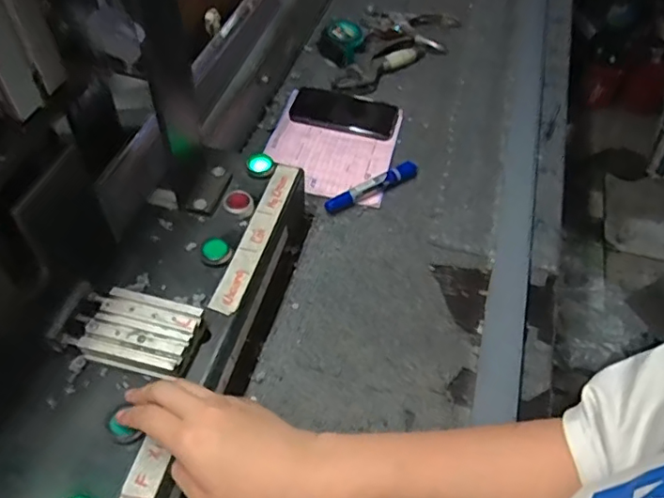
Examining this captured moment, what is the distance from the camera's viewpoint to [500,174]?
2.422ft

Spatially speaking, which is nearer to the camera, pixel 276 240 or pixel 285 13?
pixel 276 240

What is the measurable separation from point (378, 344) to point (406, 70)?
472mm

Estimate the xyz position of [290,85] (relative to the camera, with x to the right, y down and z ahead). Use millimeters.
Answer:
(-61, -243, 846)

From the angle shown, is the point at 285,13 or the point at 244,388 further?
the point at 285,13

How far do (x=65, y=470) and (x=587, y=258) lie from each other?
1.682 metres

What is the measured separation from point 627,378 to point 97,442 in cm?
38.7

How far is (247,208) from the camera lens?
566mm

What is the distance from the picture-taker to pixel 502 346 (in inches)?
22.53

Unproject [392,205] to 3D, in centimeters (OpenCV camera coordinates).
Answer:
(7.4, -5.4, 69.2)

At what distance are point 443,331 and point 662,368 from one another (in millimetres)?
241

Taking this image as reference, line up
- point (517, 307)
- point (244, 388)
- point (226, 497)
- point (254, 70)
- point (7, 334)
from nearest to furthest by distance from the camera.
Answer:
point (226, 497), point (7, 334), point (244, 388), point (517, 307), point (254, 70)

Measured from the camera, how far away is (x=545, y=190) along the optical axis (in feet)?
2.383

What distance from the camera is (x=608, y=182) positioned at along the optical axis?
75.84 inches

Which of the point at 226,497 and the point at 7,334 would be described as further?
the point at 7,334

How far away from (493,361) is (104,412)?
35.6 centimetres

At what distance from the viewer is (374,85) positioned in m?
0.819

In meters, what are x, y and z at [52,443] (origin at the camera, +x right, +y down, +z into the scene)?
(-0.202, 0.141, 0.422)

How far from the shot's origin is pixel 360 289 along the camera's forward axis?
619 millimetres

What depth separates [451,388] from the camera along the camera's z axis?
546 millimetres

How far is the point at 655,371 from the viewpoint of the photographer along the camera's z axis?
0.371m

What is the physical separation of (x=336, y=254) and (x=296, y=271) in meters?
0.050

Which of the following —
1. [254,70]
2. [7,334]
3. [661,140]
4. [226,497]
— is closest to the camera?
[226,497]
